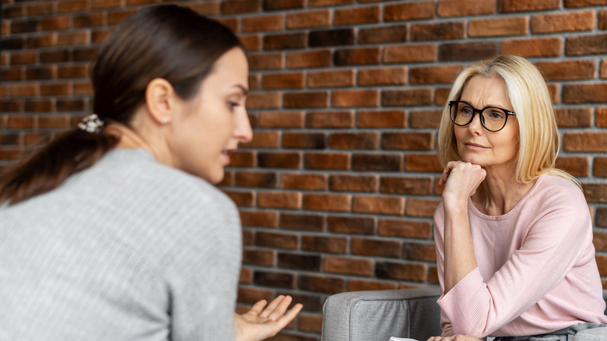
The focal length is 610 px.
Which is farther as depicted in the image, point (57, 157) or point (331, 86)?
point (331, 86)

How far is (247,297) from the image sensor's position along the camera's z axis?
2.88 m

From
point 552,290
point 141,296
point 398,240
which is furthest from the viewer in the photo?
point 398,240

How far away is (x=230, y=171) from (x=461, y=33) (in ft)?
4.01

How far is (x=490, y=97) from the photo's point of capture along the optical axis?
1.76m

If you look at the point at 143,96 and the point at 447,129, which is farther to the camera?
the point at 447,129

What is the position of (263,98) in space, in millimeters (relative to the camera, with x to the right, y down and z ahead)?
(-186, -335, 2818)

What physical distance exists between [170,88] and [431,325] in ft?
4.34

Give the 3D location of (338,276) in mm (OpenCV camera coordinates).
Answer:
(154, 463, 2643)

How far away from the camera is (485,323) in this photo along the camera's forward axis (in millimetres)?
1572

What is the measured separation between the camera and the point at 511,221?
177 centimetres

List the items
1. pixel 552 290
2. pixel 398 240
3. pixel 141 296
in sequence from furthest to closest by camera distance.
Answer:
1. pixel 398 240
2. pixel 552 290
3. pixel 141 296

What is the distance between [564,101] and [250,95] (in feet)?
4.50

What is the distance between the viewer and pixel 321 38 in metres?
2.67

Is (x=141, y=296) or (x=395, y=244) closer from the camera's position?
(x=141, y=296)

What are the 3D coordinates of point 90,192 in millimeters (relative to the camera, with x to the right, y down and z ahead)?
(-326, 34, 928)

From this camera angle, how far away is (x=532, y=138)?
1.73 metres

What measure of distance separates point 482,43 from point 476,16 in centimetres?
11

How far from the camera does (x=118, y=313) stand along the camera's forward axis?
89 centimetres

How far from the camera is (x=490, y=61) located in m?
1.83

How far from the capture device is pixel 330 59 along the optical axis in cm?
265

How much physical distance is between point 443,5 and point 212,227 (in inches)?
71.1

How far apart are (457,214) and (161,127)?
3.17 ft
